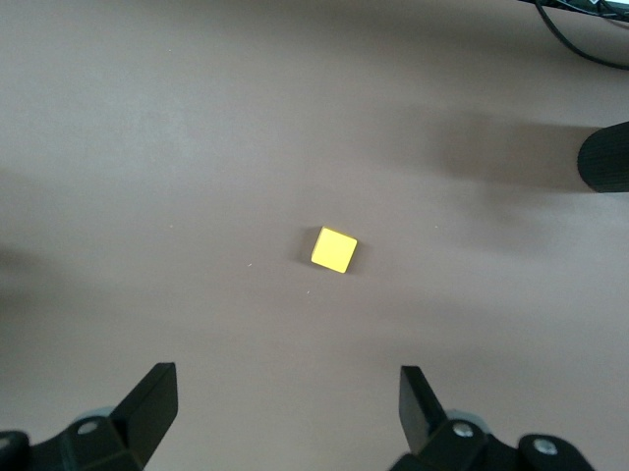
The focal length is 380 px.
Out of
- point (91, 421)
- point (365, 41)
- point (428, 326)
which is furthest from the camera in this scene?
point (428, 326)

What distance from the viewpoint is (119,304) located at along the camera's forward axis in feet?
1.903

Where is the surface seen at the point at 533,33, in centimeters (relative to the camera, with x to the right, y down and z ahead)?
(31.1, -29.3, 54.2)

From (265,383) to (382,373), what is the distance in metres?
0.183

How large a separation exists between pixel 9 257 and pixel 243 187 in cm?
37.3

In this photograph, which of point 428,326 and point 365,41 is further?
point 428,326

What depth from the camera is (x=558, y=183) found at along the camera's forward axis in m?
0.564

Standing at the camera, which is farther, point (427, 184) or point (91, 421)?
point (427, 184)

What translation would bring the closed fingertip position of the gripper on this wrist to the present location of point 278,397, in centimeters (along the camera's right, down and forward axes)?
(-5.0, 19.4, 43.2)

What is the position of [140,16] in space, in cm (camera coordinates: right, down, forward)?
(-25.3, -31.6, 53.8)

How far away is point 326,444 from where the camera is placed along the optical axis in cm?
60.4

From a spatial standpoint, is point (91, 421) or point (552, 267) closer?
point (91, 421)

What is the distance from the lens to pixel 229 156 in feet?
1.831

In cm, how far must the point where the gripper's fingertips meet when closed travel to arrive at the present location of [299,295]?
41.8

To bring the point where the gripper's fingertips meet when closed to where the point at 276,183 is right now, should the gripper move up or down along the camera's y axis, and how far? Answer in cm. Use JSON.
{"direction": "up", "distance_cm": 13.8}

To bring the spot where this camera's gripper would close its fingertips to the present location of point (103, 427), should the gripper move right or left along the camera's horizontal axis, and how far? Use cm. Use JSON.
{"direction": "left", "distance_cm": 5.0}

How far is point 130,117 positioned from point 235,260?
26.0 cm

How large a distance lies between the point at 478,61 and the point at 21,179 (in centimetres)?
69.4

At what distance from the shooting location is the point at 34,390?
1.945 ft

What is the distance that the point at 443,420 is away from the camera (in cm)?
11.3

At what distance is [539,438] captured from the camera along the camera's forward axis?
9.9 cm

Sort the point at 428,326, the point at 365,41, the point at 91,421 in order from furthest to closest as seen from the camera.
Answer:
the point at 428,326
the point at 365,41
the point at 91,421

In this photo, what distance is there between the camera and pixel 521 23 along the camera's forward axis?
54.1cm

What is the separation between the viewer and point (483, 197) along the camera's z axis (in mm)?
566

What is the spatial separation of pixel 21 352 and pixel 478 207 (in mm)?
737

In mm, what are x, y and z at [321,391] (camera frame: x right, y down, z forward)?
(8, 242, 595)

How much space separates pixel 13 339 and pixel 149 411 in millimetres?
627
